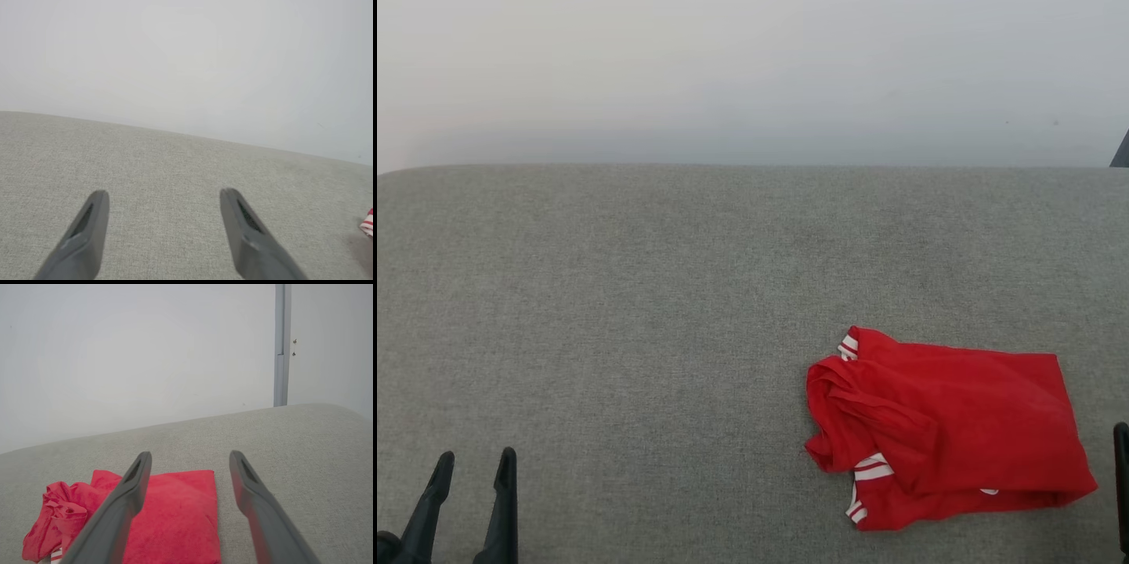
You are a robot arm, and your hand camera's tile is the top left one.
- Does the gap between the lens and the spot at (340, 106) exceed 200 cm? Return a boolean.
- False
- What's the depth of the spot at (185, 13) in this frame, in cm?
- 58.9 cm.
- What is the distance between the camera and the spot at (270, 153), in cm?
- 50.4 cm.
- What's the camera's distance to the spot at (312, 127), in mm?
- 745 mm.
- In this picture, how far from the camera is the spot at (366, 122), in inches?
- 29.7 in.
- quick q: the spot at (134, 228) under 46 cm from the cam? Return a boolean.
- True
